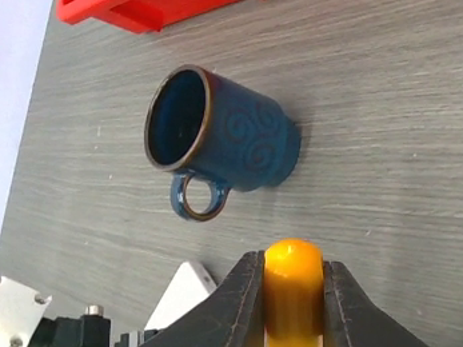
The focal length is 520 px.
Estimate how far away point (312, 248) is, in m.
0.134
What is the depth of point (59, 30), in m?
0.686
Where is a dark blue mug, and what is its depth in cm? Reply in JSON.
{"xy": [216, 132], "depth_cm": 28.2}
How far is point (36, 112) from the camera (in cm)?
68.8
